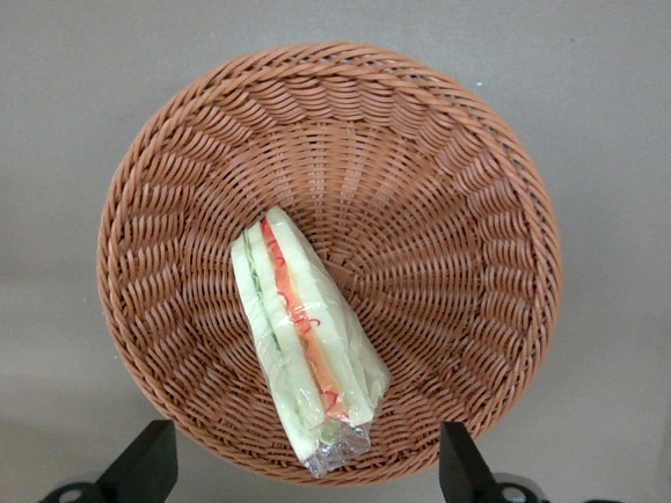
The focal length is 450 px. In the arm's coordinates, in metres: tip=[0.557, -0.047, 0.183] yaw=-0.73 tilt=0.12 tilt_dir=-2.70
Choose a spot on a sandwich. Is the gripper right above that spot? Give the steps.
Sandwich: at (306, 340)
Spot straight below the gripper: (329, 335)
Error right in the image ≈ -0.014 m
Error up in the image ≈ -0.003 m
Image right, in the arm's axes = (cos(yaw), sin(yaw)) = (cos(-0.73), sin(-0.73)) = (0.745, -0.667)
Image up, in the arm's axes = (-sin(yaw), cos(yaw)) = (0.667, 0.745)
Move = error right × image right + error up × image up = -0.014 × (0.745, -0.667) + (-0.003) × (0.667, 0.745) = (-0.012, 0.007) m
Target = tip + move = (0.557, -0.047) + (-0.012, 0.007) = (0.545, -0.040) m
Distance to move = √((-0.012)² + 0.007²) = 0.014 m
Lined up (within 0.02 m)? 0.014 < 0.02, so yes
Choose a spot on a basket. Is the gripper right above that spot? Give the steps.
Basket: at (459, 152)
Spot straight below the gripper: (329, 335)
Error right in the image ≈ 0.077 m
Error up in the image ≈ 0.097 m
Image right, in the arm's axes = (cos(yaw), sin(yaw)) = (cos(-0.73), sin(-0.73)) = (0.745, -0.667)
Image up, in the arm's axes = (-sin(yaw), cos(yaw)) = (0.667, 0.745)
Move = error right × image right + error up × image up = 0.077 × (0.745, -0.667) + 0.097 × (0.667, 0.745) = (0.122, 0.021) m
Target = tip + move = (0.557, -0.047) + (0.122, 0.021) = (0.679, -0.026) m
Distance to move = √(0.122² + 0.021²) = 0.124 m
Lined up (within 0.02 m)? 0.124 ≥ 0.02, so no
